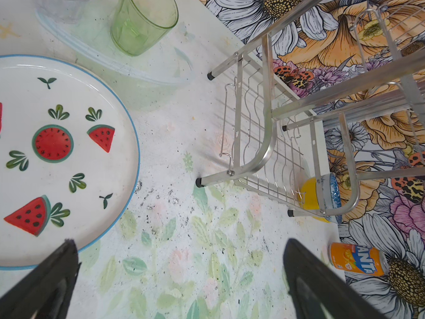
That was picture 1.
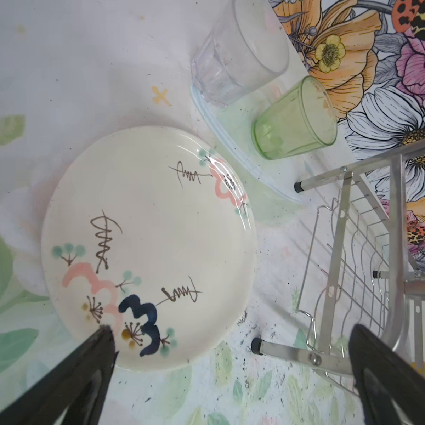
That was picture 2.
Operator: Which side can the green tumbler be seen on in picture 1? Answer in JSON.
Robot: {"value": "left"}
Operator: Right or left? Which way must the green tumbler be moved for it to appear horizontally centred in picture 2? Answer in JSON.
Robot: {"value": "left"}
